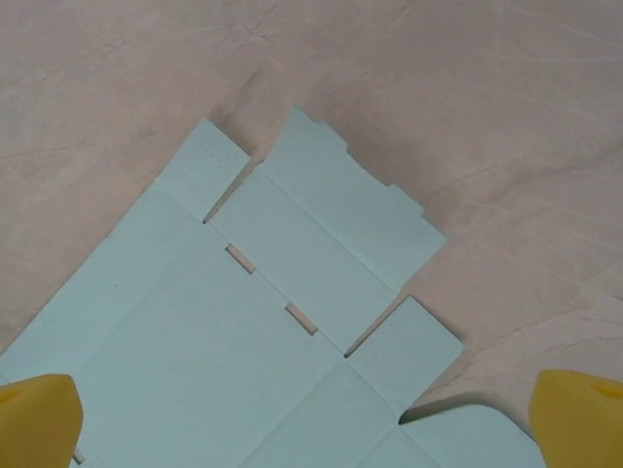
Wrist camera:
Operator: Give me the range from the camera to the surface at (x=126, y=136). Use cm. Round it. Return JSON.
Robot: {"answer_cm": 26}
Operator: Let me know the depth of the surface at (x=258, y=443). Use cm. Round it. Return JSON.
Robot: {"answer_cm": 23}
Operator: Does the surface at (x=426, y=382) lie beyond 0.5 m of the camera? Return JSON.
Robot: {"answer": false}
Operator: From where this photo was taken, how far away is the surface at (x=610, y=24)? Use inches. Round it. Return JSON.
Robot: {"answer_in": 9}
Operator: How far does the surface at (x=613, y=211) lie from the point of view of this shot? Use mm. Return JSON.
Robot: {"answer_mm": 214}
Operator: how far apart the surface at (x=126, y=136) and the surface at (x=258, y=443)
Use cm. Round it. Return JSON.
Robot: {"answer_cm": 19}
